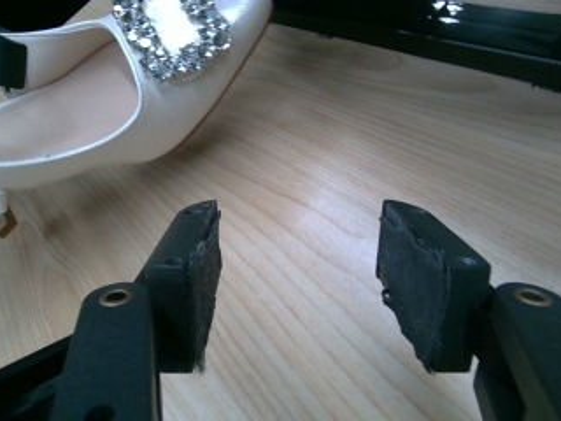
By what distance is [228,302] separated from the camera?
0.565 feet

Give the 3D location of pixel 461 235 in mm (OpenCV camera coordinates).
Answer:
(70, 10, 148)

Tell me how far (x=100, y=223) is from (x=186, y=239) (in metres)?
0.182

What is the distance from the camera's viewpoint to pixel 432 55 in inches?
7.78

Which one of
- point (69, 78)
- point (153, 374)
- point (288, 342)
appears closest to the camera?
point (153, 374)

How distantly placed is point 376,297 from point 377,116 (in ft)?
0.308

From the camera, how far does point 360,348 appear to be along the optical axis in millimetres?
142

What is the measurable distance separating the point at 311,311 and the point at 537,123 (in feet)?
0.399

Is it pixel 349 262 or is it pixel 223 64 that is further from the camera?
pixel 223 64

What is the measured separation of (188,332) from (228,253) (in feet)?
0.377

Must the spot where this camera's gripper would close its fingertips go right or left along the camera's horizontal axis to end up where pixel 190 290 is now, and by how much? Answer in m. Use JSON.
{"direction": "left", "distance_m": 0.022}

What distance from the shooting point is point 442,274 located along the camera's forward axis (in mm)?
71

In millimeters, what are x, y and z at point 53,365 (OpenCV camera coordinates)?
(-40, 27, 65)

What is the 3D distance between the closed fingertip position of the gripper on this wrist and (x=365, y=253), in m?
0.057

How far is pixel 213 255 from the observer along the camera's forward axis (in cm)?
8.8

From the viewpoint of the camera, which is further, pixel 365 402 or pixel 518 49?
pixel 518 49

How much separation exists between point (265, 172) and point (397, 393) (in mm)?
120

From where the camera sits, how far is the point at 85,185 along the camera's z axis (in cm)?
26.2

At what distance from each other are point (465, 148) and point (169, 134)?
138mm

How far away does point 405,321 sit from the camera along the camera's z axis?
0.088 m

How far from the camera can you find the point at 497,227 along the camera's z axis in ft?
0.477

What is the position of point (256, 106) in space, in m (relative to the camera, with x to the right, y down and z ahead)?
(-0.015, -0.064, 0.234)

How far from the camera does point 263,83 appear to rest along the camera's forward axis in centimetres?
24.3

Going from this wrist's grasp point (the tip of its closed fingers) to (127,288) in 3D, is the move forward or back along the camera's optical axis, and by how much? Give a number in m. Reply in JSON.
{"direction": "back", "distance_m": 0.043}

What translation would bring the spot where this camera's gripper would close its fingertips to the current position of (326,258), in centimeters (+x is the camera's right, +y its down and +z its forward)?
(1.4, 1.4, 5.2)

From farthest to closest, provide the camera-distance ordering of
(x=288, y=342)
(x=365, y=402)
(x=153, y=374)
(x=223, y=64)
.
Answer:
(x=223, y=64)
(x=288, y=342)
(x=365, y=402)
(x=153, y=374)
